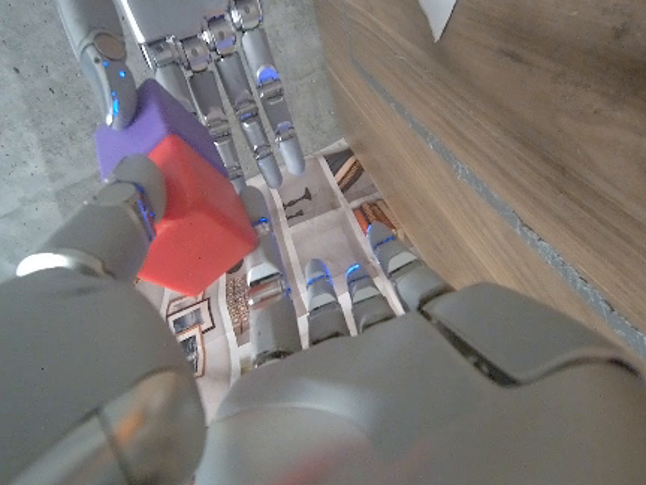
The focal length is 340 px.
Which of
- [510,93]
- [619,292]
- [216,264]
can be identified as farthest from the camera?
[510,93]

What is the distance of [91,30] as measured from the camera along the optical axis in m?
0.14

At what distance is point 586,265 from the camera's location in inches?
9.18

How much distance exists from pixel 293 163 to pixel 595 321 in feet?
0.79

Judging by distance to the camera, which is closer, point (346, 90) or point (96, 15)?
point (96, 15)

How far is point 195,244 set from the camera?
0.427ft

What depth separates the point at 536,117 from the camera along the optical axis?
0.764 feet

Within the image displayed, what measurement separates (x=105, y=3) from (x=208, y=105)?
8.9cm

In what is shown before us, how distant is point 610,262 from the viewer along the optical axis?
213mm

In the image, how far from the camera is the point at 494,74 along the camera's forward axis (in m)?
0.26

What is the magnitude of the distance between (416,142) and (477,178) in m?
0.13

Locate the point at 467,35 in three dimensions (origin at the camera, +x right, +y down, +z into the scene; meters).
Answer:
(0.112, -0.148, 0.272)

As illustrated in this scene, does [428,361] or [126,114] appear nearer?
[428,361]

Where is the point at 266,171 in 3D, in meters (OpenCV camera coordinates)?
(-0.044, -0.050, 0.259)

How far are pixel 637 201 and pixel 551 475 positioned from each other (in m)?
0.20

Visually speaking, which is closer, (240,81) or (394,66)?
(240,81)

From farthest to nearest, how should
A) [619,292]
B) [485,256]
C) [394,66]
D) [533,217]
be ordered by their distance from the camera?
[394,66] → [485,256] → [533,217] → [619,292]

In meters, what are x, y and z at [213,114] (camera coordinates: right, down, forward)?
(-0.078, -0.082, 0.239)

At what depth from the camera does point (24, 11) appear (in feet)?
1.96

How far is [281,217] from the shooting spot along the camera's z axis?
2.656ft

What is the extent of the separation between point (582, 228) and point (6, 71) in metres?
0.92

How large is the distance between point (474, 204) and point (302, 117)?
0.60m

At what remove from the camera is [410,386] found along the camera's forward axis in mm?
60
